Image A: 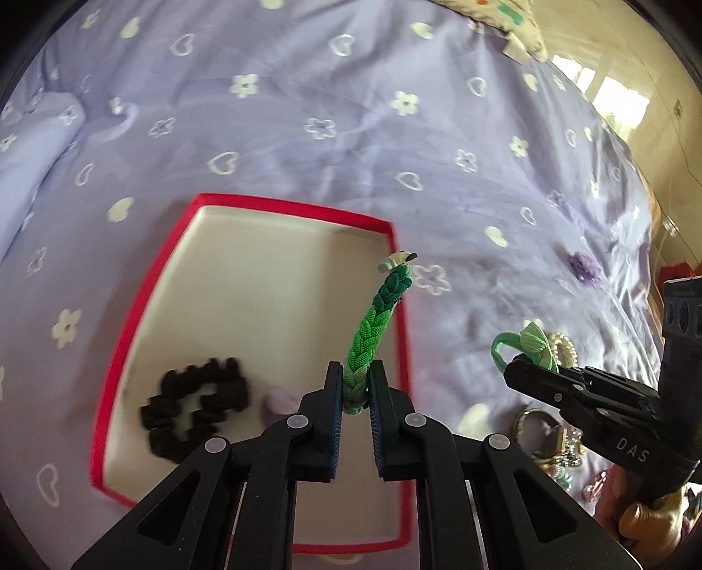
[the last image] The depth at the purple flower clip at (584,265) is 354 millimeters.
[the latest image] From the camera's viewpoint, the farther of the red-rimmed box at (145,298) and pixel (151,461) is the red-rimmed box at (145,298).
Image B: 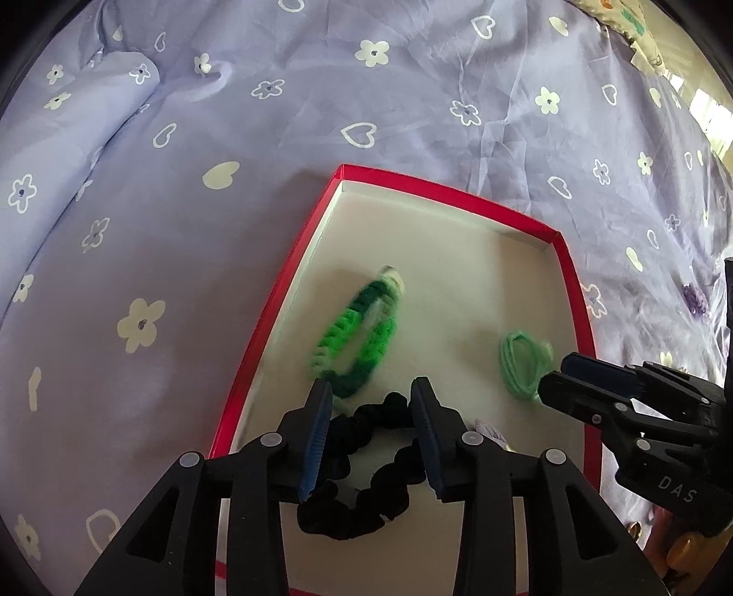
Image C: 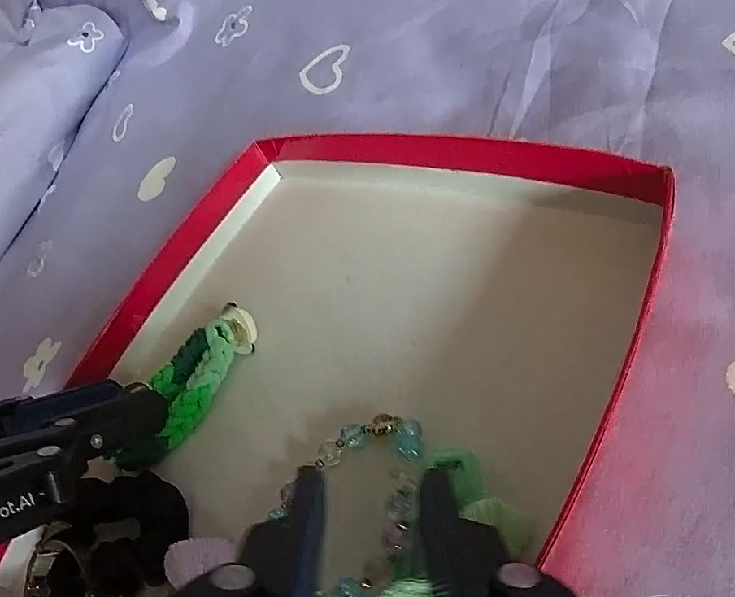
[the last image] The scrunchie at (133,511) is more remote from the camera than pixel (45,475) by 41 millimeters.
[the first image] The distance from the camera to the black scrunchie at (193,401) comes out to 151 millimeters.
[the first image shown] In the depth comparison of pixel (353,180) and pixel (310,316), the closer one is pixel (310,316).
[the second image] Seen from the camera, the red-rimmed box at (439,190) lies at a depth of 218 millimeters.
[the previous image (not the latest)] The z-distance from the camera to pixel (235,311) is 160 millimeters.
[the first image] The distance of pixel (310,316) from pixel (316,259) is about 63 millimeters.
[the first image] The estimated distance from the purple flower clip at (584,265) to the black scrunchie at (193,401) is 574 millimeters.
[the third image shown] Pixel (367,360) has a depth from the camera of 176 millimeters.
